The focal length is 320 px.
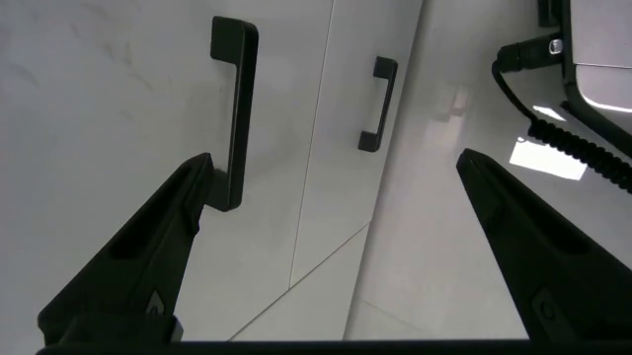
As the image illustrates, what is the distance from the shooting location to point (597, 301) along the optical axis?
6.7 centimetres

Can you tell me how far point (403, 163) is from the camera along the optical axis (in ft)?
1.842

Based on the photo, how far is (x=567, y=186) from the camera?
45.1 centimetres

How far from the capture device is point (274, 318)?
0.993 ft

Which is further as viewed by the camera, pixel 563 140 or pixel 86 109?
pixel 563 140

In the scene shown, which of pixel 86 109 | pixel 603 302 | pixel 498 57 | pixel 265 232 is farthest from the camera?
pixel 498 57

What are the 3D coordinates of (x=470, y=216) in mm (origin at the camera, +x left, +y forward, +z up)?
(-250, 529, -55)

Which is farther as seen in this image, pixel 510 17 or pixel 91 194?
pixel 510 17

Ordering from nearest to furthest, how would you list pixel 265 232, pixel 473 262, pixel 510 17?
pixel 265 232, pixel 510 17, pixel 473 262

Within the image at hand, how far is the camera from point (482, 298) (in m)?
0.543

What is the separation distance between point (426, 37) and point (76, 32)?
1.633 feet

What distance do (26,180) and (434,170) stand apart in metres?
0.520

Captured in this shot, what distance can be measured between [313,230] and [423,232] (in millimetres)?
330

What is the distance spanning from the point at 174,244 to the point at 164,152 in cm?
8.6

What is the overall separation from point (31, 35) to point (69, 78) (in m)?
0.017

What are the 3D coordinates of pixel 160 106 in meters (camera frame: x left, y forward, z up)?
(0.074, 0.153, 0.036)

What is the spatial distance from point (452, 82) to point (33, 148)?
1.685 feet

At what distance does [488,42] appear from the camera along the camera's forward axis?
1.527 feet

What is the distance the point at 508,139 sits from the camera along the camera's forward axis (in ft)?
1.565

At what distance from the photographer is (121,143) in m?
0.144

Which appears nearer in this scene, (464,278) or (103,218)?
(103,218)

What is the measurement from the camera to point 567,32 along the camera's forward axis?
0.832 ft

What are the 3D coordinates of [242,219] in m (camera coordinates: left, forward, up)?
(0.051, 0.222, -0.025)
